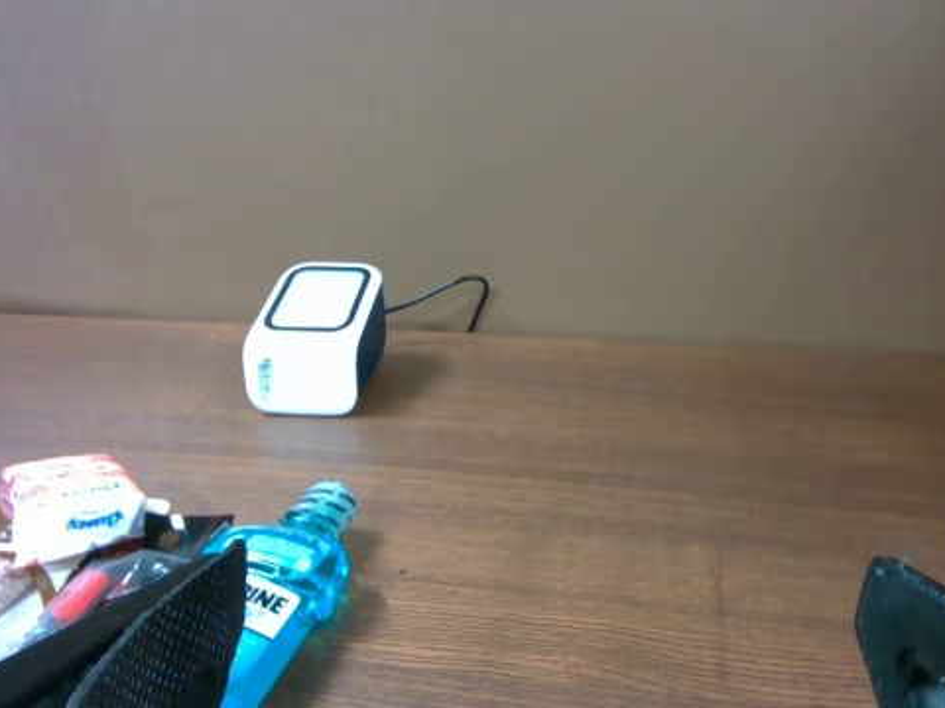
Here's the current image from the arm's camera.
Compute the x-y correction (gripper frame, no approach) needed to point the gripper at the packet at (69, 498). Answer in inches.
left 9.7 in / down 5.1 in
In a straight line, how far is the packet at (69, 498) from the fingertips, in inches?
about 13.2 in
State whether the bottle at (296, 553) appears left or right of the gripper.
left
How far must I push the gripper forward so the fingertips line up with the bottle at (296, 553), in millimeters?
about 165 mm
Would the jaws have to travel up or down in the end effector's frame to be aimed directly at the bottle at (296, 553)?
down
